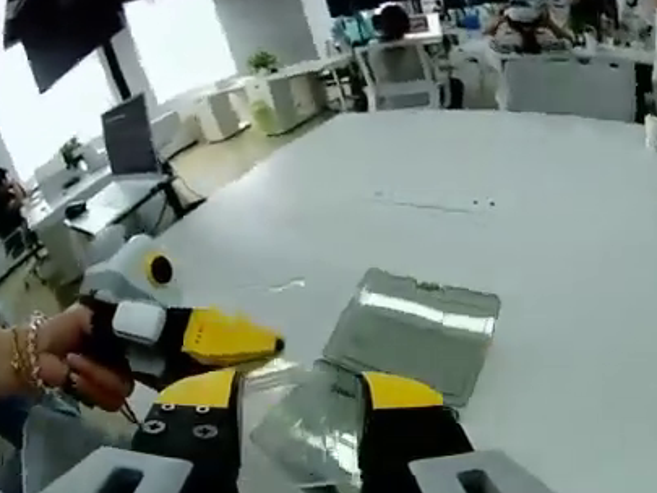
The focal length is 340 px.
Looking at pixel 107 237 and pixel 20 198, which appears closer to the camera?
pixel 107 237

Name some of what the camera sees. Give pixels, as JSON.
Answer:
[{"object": "white table", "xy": [588, 248]}, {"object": "clear plastic box", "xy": [391, 346]}]

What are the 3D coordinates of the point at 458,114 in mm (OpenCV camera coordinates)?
(445, -430, 1025)

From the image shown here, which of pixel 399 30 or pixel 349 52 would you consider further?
pixel 349 52

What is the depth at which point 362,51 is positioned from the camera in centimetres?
190.0

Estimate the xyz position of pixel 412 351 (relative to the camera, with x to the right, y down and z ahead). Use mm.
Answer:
(88, 107, 331)

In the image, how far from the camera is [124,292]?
21.3cm

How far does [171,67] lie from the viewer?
156.45 inches

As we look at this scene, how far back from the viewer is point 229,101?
437.0cm

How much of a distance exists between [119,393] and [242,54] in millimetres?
5564

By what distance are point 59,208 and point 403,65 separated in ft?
7.55

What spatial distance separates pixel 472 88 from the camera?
2.29 metres

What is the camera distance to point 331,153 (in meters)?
0.99

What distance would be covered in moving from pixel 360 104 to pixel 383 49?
7.198 ft

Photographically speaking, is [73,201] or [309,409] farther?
[73,201]

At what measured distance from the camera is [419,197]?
659 millimetres

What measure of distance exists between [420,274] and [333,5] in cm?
385.9

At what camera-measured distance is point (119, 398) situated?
20.0cm
